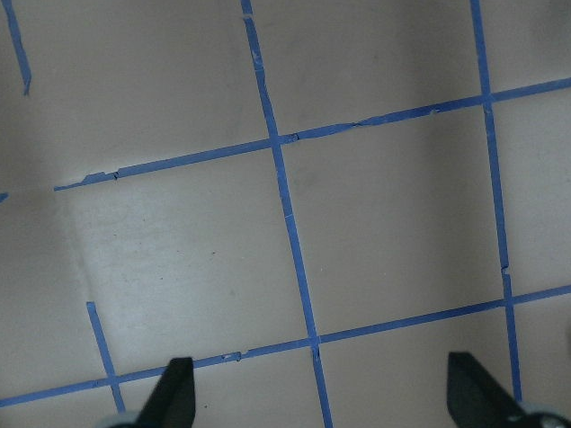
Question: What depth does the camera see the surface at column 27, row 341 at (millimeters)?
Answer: roughly 494 mm

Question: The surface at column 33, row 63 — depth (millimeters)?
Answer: roughly 443 mm

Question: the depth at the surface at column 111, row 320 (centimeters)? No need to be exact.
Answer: roughly 49 cm

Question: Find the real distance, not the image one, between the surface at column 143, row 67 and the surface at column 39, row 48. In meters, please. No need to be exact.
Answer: roughly 0.11 m

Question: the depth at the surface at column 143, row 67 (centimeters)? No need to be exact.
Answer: roughly 45 cm

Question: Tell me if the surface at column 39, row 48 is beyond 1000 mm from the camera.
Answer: no

